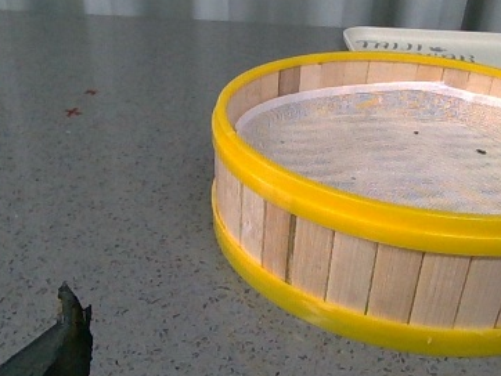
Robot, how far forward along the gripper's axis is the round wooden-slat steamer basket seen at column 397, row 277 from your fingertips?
~10 centimeters
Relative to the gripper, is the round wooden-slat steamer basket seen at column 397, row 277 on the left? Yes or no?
no
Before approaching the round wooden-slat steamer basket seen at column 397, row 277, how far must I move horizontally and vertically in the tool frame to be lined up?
right by 4 centimeters, then down by 6 centimeters
